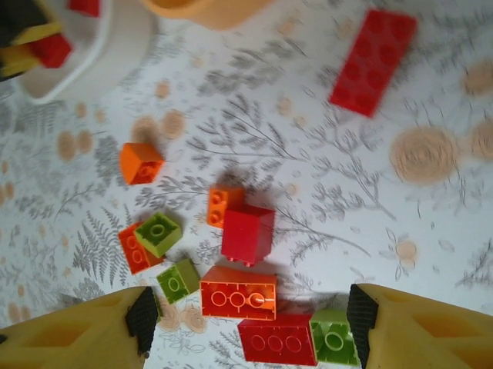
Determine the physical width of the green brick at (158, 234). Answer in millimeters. About 35 mm
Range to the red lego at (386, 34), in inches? About 7.3 in
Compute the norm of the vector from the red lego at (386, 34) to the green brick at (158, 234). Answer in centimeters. About 25.4 cm
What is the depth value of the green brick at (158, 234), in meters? About 0.300 m
